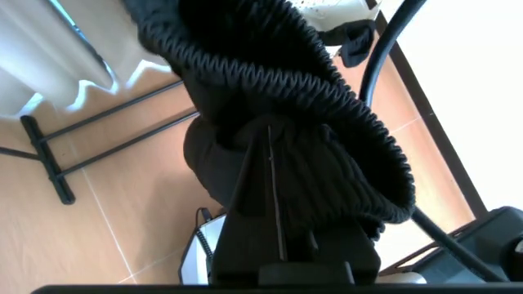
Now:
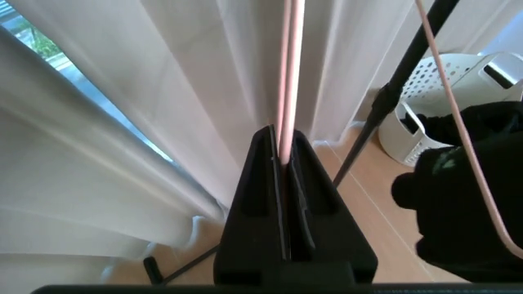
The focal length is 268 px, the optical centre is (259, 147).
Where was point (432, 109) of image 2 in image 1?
[322, 23]
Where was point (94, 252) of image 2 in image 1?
out of view
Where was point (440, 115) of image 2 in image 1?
[326, 29]
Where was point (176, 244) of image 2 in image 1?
[58, 104]
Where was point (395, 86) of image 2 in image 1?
out of view
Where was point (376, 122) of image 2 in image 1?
out of view
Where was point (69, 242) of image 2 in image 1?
out of view
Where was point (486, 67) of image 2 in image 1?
out of view
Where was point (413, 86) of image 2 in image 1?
out of view
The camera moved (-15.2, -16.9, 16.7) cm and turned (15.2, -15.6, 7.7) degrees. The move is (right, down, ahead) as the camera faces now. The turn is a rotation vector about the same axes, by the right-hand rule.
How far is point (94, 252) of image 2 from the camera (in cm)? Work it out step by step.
In image 1: out of view, so can't triangulate
Estimated depth ≈ 84.8 cm
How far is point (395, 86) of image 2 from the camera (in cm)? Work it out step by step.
In image 1: out of view, so can't triangulate
Estimated depth ≈ 36.8 cm
